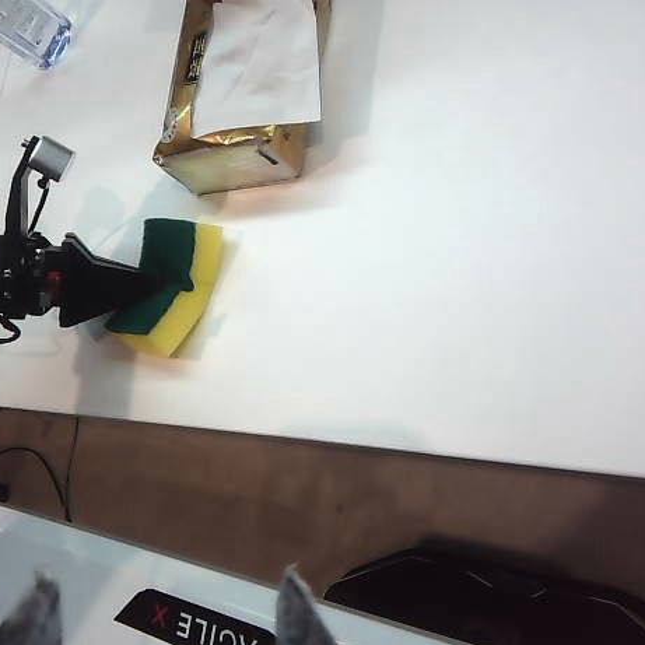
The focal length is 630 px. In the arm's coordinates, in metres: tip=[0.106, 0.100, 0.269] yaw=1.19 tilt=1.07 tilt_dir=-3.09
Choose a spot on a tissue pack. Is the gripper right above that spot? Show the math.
Tissue pack: at (228, 160)
Spot straight below the gripper: (566, 591)
Offset right in the picture: about -0.155 m
Offset up in the picture: about 0.266 m
Picture right, in the arm's axes = (cos(yaw), sin(yaw)) = (cos(1.19), sin(1.19)) = (0.372, 0.928)
Picture up, in the arm's axes = (-sin(yaw), cos(yaw)) = (-0.928, 0.372)
Move = offset right * picture right + offset up * picture up = -0.155 * (0.372, 0.928) + 0.266 * (-0.928, 0.372) = (-0.305, -0.045) m
Goal = tip + move = (0.106, 0.100) + (-0.305, -0.045) = (-0.199, 0.055) m
Length of the move = sqrt((-0.305)^2 + (-0.045)^2) = 0.308 m
Lined up (within 0.02 m)? 0.308 >= 0.02, so no
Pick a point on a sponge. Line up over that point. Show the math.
Sponge: at (182, 251)
Spot straight below the gripper: (566, 591)
Offset right in the picture: about -0.211 m
Offset up in the picture: about 0.224 m
Picture right, in the arm's axes = (cos(yaw), sin(yaw)) = (cos(1.19), sin(1.19)) = (0.372, 0.928)
Picture up, in the arm's axes = (-sin(yaw), cos(yaw)) = (-0.928, 0.372)
Move = offset right * picture right + offset up * picture up = -0.211 * (0.372, 0.928) + 0.224 * (-0.928, 0.372) = (-0.286, -0.112) m
Goal = tip + move = (0.106, 0.100) + (-0.286, -0.112) = (-0.180, -0.012) m
Length of the move = sqrt((-0.286)^2 + (-0.112)^2) = 0.307 m
Lined up to begin with (within 0.02 m)? 0.307 >= 0.02, so no
